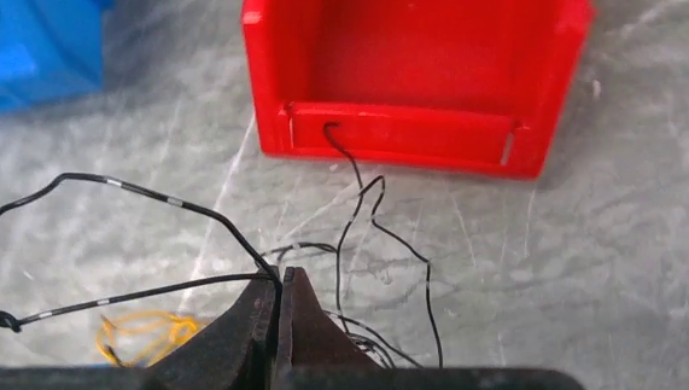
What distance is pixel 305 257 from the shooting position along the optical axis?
25.5cm

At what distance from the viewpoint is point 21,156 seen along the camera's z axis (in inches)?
11.04

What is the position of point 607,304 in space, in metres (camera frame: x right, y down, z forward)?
(0.116, 0.049, 0.239)

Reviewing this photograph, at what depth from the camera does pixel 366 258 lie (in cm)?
25.3

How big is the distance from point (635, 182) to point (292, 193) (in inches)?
6.24

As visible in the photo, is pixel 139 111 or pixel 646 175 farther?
pixel 139 111

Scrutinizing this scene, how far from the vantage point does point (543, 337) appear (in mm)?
239

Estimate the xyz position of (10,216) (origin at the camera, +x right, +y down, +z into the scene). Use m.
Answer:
(-0.185, 0.012, 0.274)

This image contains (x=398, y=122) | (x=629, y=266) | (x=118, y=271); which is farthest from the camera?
(x=118, y=271)

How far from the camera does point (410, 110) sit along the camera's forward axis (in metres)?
0.219

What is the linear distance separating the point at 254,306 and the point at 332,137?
129 mm

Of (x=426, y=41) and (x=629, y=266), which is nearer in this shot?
(x=629, y=266)

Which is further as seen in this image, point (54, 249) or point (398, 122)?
point (54, 249)

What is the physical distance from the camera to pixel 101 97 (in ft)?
0.926

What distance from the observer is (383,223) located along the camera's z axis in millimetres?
255

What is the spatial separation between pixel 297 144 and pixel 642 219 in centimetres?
15.8

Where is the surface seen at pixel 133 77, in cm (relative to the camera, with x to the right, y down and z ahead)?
(-11.7, -6.5, 28.2)

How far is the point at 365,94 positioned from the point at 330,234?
0.237 ft

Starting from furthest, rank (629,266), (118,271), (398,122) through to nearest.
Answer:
(118,271) > (629,266) > (398,122)

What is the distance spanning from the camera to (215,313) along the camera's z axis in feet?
0.833

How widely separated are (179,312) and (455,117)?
6.34 inches

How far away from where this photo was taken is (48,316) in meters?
0.262

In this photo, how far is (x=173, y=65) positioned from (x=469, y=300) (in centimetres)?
19.6
